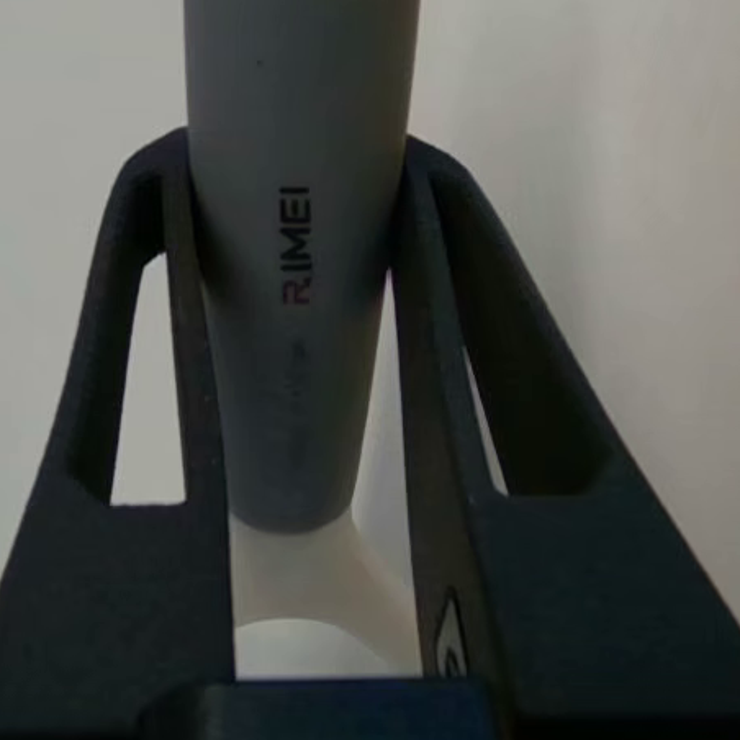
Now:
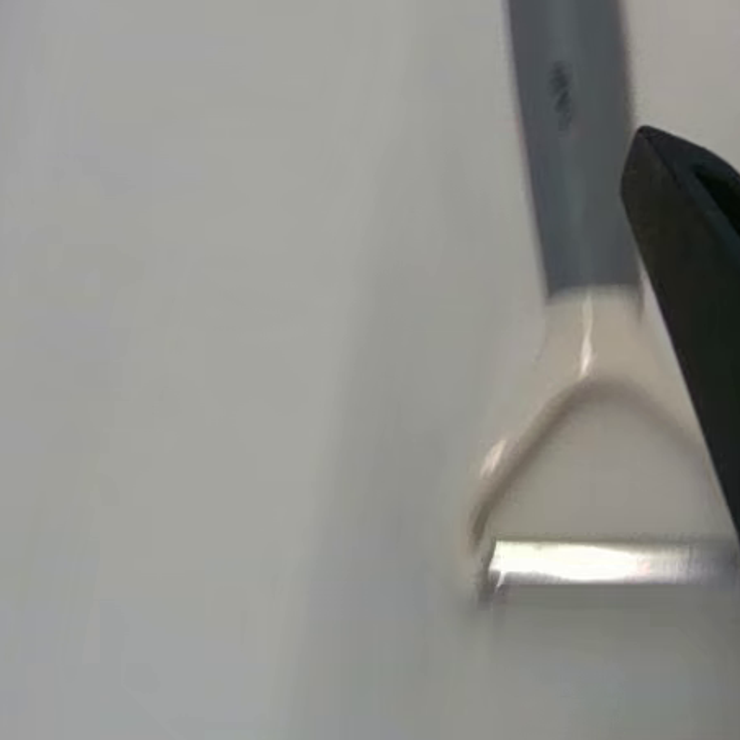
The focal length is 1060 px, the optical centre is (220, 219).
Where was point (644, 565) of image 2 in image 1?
out of view
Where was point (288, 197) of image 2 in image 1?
[54, 381]
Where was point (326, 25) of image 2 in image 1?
[96, 174]
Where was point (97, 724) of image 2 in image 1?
out of view
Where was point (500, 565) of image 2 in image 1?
out of view
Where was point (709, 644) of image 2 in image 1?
out of view
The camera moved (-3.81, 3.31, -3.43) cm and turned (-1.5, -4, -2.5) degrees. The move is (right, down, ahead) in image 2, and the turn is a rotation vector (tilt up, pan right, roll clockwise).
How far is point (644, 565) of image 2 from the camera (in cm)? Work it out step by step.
In image 1: out of view, so can't triangulate
Estimated depth: about 20.7 cm
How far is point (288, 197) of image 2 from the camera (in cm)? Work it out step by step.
In image 1: (54, 381)
Lens distortion: small
With the camera's turn undone = (54, 381) rotated by (1.5, 4, 2.5) degrees = (123, 346)
Parallax in x = 123 - 288 = -165 px
Pixels from centre = 123 - 220 = -97 px
Depth = (focal length * move right - pixels from centre * move ahead) / parallax = (1060 * (-3.81) - (-97) * (-3.43)) / (-165) = (-4038.6 - 332.71) / (-165) = -4371.31 / (-165) = 26.5 cm
